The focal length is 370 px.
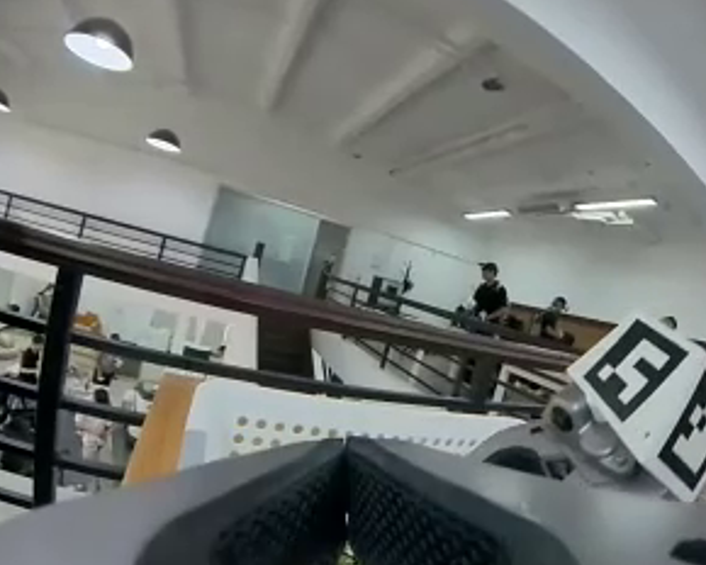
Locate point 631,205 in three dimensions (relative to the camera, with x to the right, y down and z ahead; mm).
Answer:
(3618, -954, 4076)

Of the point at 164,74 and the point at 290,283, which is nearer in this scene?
the point at 164,74

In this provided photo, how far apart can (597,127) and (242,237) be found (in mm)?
5581

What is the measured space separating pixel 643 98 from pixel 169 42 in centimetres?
507.5

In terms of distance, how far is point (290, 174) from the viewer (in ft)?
20.373

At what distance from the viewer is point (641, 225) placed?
4.488 metres

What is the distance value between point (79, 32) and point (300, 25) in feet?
7.865

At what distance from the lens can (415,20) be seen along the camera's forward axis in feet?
9.906

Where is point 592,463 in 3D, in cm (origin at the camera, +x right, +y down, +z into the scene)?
(14.9, 11.4, 19.6)

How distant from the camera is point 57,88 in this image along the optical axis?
4.458m

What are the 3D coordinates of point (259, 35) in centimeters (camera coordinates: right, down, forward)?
(-109.3, -290.7, 372.5)

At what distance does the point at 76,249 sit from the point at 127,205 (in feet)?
19.211

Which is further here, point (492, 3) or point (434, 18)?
point (434, 18)

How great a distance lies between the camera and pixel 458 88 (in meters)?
3.785

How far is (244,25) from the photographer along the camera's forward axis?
3.594 m

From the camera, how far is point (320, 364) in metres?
5.989

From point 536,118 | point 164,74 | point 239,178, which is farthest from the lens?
point 239,178

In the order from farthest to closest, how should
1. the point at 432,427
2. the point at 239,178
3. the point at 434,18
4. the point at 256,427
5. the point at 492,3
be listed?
the point at 239,178 > the point at 434,18 > the point at 492,3 > the point at 432,427 > the point at 256,427

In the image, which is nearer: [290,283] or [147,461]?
[147,461]

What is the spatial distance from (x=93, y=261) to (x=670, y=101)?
2671 millimetres

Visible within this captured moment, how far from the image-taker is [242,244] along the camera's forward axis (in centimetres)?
632.6

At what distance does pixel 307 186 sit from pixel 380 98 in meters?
2.248

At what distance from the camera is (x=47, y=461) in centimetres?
74.0
